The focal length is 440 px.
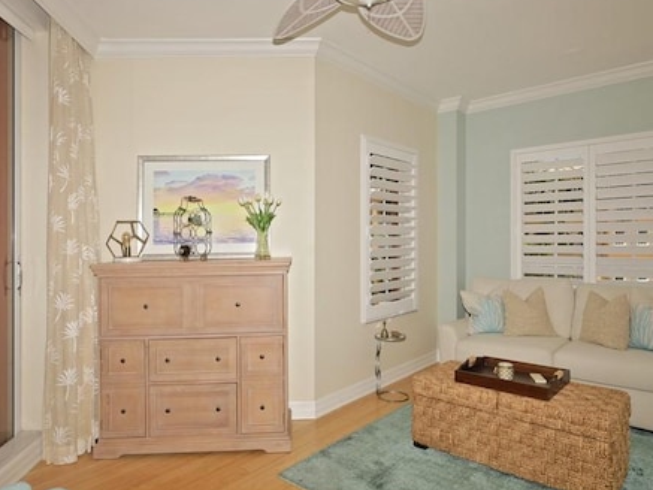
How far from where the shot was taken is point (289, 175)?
351 cm

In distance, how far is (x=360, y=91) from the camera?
157 inches

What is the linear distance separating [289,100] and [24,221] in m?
2.12

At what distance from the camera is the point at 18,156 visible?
9.90 feet

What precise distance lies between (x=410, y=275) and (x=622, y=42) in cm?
264

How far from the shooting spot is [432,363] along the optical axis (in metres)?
4.95

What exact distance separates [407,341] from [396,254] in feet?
3.02

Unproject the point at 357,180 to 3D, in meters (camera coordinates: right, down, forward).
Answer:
(0.28, -0.58, 3.96)

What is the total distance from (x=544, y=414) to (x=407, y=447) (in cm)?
95

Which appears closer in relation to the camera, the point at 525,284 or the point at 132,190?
the point at 132,190

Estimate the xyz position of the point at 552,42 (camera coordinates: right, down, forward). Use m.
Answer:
(1.78, -1.60, 3.53)

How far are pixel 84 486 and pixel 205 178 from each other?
7.10 ft

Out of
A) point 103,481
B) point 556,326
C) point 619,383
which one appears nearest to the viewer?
point 103,481

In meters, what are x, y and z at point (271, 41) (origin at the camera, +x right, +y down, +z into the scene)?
(-0.43, -1.57, 3.39)

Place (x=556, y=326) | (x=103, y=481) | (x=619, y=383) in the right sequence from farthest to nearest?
1. (x=556, y=326)
2. (x=619, y=383)
3. (x=103, y=481)

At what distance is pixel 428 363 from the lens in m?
4.87

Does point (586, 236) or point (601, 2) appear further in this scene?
point (586, 236)

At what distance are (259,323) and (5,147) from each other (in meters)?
2.07

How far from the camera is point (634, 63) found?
156 inches

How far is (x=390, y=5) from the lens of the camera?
90.7 inches

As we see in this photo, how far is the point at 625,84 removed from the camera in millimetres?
4173

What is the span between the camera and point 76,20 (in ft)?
9.68

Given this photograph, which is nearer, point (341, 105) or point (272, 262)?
point (272, 262)
